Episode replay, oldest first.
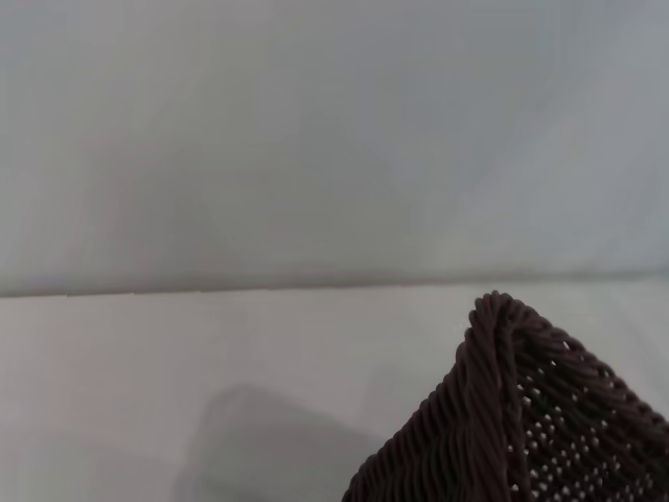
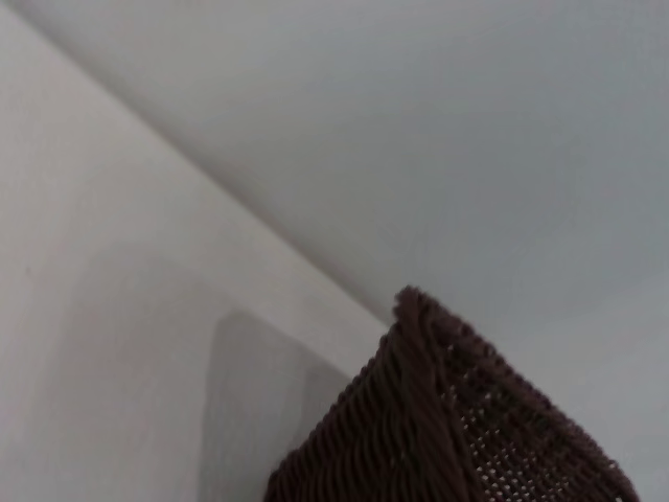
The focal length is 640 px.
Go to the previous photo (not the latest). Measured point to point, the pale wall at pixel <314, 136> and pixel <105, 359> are 6.1 inches apart.
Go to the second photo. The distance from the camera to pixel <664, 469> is 19.2 inches.
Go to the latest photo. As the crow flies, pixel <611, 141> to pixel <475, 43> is 3.6 inches.
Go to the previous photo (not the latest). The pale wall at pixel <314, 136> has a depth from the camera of 12.6 inches.
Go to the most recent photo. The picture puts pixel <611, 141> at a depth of 13.2 inches.
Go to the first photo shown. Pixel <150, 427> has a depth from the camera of 12.1 inches.
